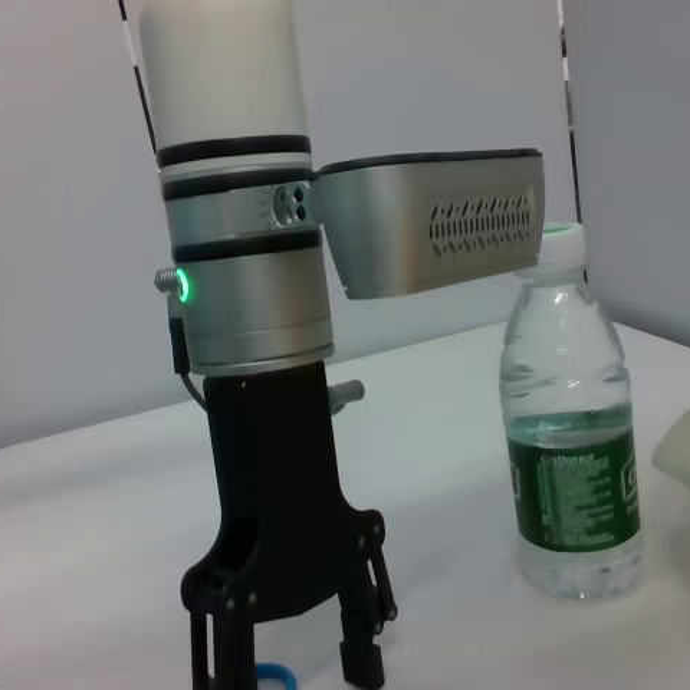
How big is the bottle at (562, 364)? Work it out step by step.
Real span ≈ 17.7 cm
Edge pixels: (550, 224), (584, 598)
Apparent span = √((584 − 550)² + (598 − 224)²) = 376 px
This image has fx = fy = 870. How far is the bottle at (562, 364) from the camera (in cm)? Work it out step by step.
Depth = focal length × real span / apparent span = 870 × 17.7 / 376 = 41.0 cm
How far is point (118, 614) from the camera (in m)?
0.48
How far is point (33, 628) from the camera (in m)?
0.48
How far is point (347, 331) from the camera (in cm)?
86.6
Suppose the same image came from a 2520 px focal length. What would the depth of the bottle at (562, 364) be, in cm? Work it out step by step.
Depth = focal length × real span / apparent span = 2520 × 17.7 / 376 = 118.6 cm
